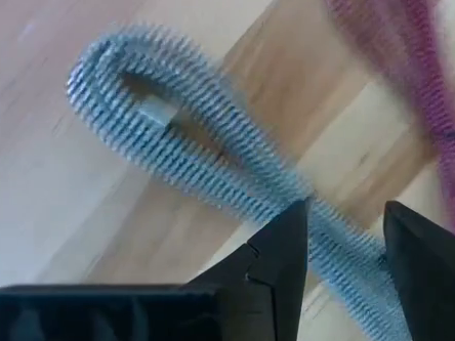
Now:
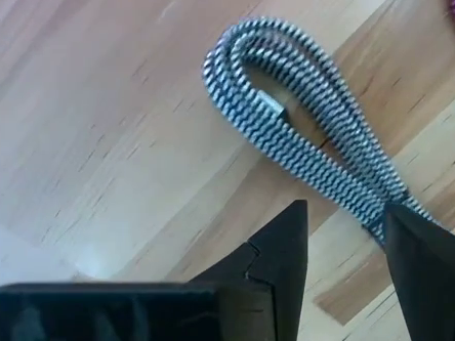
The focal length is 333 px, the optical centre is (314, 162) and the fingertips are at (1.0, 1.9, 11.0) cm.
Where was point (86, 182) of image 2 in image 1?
out of view
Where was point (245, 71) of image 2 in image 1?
[121, 86]
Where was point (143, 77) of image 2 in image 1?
[10, 100]
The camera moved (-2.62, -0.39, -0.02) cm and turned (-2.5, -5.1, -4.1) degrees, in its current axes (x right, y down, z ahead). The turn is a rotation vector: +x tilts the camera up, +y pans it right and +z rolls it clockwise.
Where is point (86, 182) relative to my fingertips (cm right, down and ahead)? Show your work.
In image 1: out of view, so can't triangulate
Estimated depth ≈ 11.7 cm
Right of the camera = (x - centre x) · depth / focal length = (86 - 314) · 11.7 / 333 = -8.0 cm
Down from the camera = (y - centre y) · depth / focal length = (182 - 162) · 11.7 / 333 = 0.7 cm
Offset = (right, down, depth) - fingertips = (-8.0, 0.7, 11.7) - (1.0, 1.9, 11.0) = (-9.0, -1.2, 0.7) cm
Is that point where the fingertips would close? no
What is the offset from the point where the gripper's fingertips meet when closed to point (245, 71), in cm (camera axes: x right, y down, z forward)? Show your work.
In image 1: (121, 86)
Lens distortion: small
Without the rotation = (121, 86) rotated by (2.5, 5.1, 4.1) degrees = (163, 62)
Disparity in x = 163 - 245 = -82 px
Pixels from centre = 163 - 314 = -151 px
Depth = (focal length · move right - pixels from centre · move ahead) / disparity = (333 · (-2.62) - (-151) · (-0.02)) / (-82) = (-872.46 - 3.02) / (-82) = -875.48 / (-82) = 10.7 cm
Right of the camera = (x - centre x) · depth / focal length = (245 - 314) · 10.7 / 333 = -2.2 cm
Down from the camera = (y - centre y) · depth / focal length = (71 - 162) · 10.7 / 333 = -2.9 cm
Offset = (right, down, depth) - fingertips = (-2.2, -2.9, 10.7) - (1.0, 1.9, 11.0) = (-3.2, -4.8, -0.3) cm
Is that point where the fingertips would close? no
